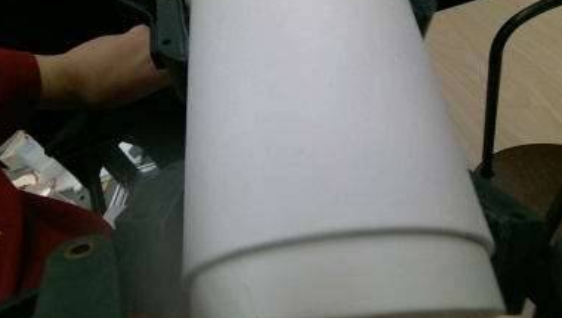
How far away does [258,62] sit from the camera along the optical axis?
63mm

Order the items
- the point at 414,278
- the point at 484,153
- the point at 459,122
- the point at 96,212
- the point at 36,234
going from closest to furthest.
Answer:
the point at 414,278
the point at 484,153
the point at 459,122
the point at 36,234
the point at 96,212

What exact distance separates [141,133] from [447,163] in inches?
16.62

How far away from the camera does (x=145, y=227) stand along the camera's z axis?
6.4 cm

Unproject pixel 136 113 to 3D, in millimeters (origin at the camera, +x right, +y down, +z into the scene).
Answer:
(-177, -56, 394)

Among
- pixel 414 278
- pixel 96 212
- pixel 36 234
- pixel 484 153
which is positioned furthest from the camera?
pixel 96 212

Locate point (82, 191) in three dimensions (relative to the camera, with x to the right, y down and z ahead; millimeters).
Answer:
(-996, 163, 1603)

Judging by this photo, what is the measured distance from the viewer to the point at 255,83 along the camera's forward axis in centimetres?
6.1

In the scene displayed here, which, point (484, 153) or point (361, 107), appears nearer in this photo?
point (361, 107)

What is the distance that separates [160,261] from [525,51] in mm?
421

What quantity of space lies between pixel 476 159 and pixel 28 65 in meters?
0.480

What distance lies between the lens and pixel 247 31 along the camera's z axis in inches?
2.63

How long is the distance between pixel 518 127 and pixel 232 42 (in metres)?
0.297

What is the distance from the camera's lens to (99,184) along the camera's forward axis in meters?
1.389

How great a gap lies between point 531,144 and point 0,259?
452mm

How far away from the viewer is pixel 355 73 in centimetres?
6.0

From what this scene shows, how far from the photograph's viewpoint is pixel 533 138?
0.262 meters

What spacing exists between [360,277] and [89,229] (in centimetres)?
38.7

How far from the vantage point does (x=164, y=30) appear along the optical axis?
10.3 centimetres

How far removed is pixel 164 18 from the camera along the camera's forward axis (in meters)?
0.107

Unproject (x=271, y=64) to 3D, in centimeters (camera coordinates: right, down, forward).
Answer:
(-0.2, -1.8, 6.2)

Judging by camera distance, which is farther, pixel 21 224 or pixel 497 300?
pixel 21 224

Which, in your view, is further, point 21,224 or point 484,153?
point 21,224
